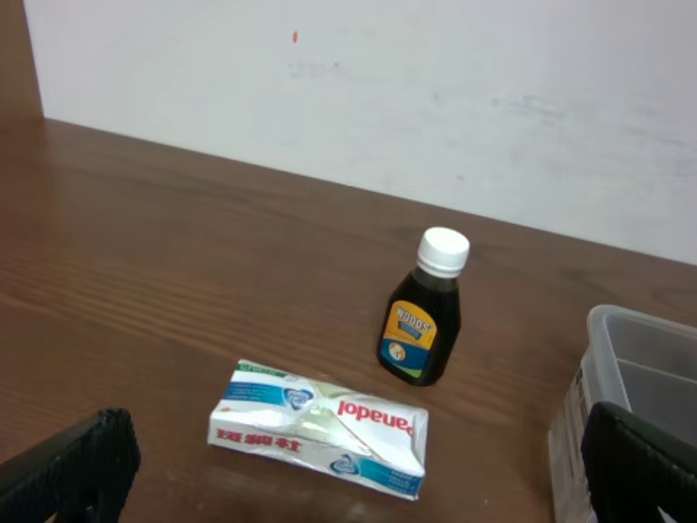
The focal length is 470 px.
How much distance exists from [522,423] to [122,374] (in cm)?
27.3

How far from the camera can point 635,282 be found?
52.6cm

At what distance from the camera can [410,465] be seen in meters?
0.253

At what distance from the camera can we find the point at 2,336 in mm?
321

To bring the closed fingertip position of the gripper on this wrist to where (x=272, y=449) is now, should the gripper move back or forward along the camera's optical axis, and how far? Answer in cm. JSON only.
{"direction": "forward", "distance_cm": 16.8}

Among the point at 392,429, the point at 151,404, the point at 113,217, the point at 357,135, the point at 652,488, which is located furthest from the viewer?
the point at 357,135

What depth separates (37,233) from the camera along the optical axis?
430 millimetres

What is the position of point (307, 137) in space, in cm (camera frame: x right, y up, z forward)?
(-5.3, 16.0, 60.7)

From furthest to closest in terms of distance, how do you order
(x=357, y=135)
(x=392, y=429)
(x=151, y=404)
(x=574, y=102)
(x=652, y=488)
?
(x=357, y=135) > (x=574, y=102) > (x=151, y=404) > (x=392, y=429) > (x=652, y=488)

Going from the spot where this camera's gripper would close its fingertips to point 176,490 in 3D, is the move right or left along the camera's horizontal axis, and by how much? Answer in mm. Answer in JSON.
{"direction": "left", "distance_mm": 91}

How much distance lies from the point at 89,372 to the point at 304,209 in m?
0.303

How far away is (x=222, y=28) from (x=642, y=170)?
0.521 m

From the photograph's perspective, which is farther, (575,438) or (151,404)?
(151,404)

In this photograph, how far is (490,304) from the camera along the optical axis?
1.461ft

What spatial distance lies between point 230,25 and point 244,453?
1.611 ft

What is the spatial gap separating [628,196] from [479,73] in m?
0.232

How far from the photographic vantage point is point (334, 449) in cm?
25.5

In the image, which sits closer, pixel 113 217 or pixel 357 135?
pixel 113 217

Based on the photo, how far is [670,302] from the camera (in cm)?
49.7

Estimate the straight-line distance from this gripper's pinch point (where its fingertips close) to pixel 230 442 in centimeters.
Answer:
19.3

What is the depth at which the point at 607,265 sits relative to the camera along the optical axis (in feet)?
1.808

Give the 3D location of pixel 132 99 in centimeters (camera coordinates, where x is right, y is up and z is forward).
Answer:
(-29.0, 21.8, 63.1)

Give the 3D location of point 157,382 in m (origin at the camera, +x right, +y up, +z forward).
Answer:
(-0.125, -0.080, 0.308)

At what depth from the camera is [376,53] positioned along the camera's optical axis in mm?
540

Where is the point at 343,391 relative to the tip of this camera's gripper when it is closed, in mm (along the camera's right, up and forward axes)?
(-2, -44, 189)

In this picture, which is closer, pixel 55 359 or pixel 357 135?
pixel 55 359

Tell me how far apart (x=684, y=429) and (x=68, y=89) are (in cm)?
77.4
